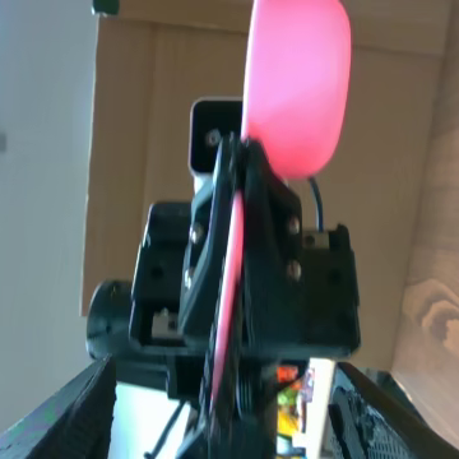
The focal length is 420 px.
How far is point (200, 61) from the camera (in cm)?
86.2
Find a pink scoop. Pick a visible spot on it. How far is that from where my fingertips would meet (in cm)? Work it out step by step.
Where the fingertips would meet: at (223, 380), depth ≈ 9.5 cm
Pink scoop: at (297, 59), depth ≈ 12.8 cm
Ahead = object depth - fingertip depth = 12.8 - 9.5 = 3.3 cm
Right of the fingertips ≈ 2.3 cm
Down from the fingertips ≈ -8.7 cm
Total distance = sqrt(ahead^2 + right^2 + down^2) = sqrt(3.3^2 + 2.3^2 + (-8.7)^2) = 9.6 cm
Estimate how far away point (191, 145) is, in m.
0.209
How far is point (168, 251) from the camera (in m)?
0.194
